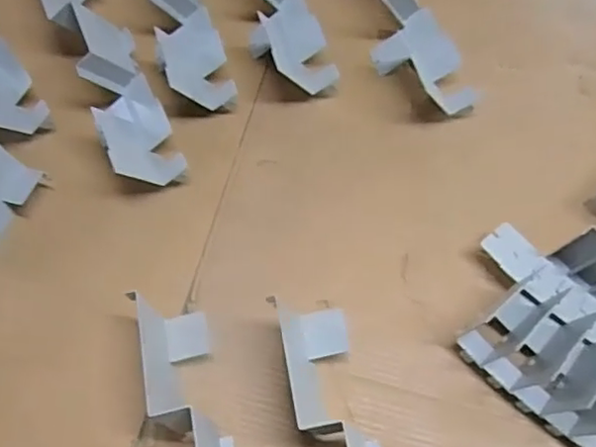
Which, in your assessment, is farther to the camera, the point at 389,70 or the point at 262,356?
the point at 389,70

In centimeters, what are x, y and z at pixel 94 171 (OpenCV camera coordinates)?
(-22.3, -5.7, 66.5)

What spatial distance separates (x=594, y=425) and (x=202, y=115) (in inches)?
18.98

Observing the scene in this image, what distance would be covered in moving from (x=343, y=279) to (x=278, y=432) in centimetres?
15.9

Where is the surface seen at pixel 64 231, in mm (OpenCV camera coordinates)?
(-244, 9, 631)

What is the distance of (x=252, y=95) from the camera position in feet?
2.330

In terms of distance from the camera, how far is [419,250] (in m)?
0.631

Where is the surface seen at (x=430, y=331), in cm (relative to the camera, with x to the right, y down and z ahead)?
(12.3, 10.2, 60.1)

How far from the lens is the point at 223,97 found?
675 mm

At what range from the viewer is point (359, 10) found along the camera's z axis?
77.2 cm

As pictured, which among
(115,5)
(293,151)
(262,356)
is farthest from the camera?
(115,5)

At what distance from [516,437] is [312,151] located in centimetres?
33.9

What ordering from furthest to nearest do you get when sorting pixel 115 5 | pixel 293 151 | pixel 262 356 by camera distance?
pixel 115 5, pixel 293 151, pixel 262 356

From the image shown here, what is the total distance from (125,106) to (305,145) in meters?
0.203

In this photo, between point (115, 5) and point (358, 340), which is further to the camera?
point (115, 5)

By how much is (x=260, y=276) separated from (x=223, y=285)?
0.126 ft

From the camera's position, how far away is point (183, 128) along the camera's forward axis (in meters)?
0.692

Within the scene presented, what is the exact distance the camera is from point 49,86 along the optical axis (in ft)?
2.217

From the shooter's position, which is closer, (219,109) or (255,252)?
(255,252)

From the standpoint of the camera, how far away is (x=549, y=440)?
0.567 meters

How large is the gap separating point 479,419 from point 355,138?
0.309m

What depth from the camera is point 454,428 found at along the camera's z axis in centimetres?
57.1

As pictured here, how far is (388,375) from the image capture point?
0.587m
